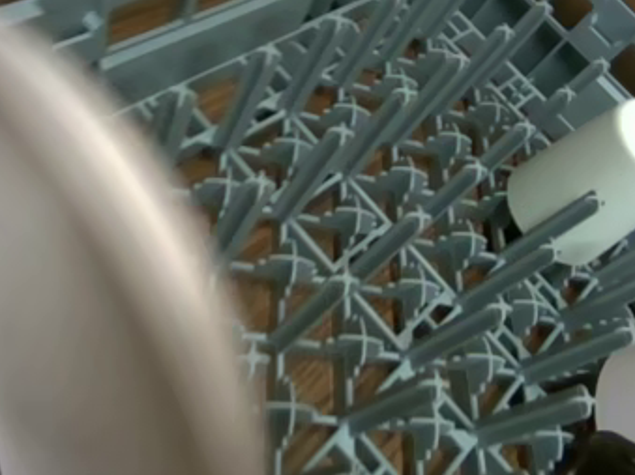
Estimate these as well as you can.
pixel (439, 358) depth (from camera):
12.8 in
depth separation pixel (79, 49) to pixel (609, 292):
4.2 in
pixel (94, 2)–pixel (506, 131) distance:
11.4 in
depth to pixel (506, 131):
16.9 in
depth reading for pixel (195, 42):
12.4 in
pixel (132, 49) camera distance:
11.3 in
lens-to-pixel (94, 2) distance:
9.8 in
